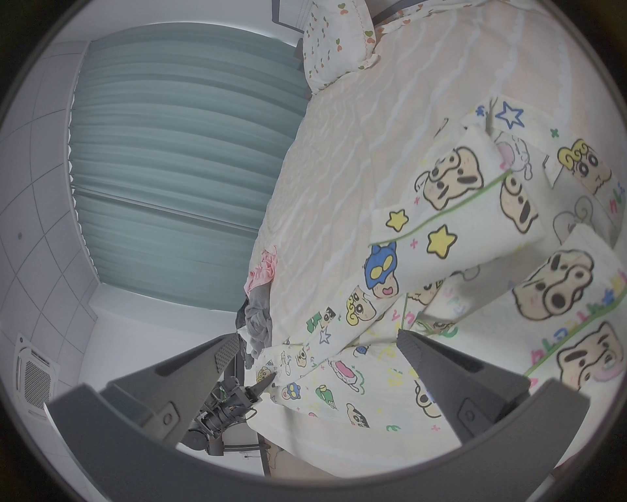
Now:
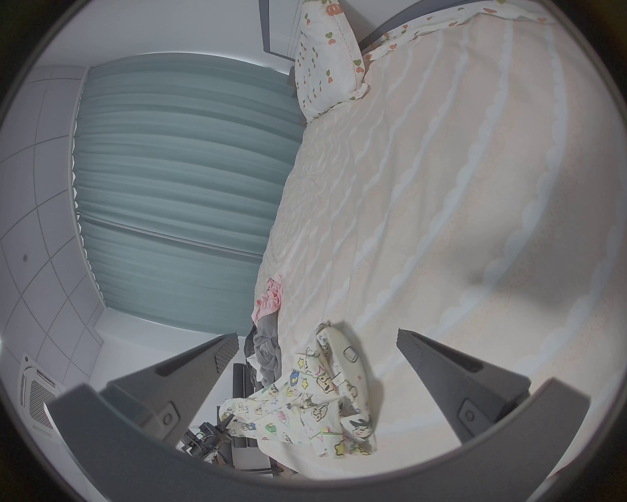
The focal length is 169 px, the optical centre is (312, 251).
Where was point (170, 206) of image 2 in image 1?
[167, 177]
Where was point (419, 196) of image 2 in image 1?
[427, 149]
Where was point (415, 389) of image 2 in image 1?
hidden
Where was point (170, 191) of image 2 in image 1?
[167, 162]
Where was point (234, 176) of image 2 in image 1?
[233, 148]
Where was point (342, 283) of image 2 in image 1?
[340, 244]
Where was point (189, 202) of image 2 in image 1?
[186, 173]
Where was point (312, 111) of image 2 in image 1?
[318, 81]
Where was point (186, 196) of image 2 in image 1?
[184, 167]
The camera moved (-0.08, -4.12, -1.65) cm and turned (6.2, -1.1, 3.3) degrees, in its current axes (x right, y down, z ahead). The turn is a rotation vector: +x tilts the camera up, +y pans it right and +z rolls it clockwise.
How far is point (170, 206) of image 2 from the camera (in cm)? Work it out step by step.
Same point in image 1: (167, 177)
Lens distortion: too large to triangulate
Estimated depth ≈ 126.7 cm
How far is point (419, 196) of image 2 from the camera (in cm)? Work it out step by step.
Same point in image 1: (427, 149)
Lens distortion: too large to triangulate
Estimated depth ≈ 18.0 cm
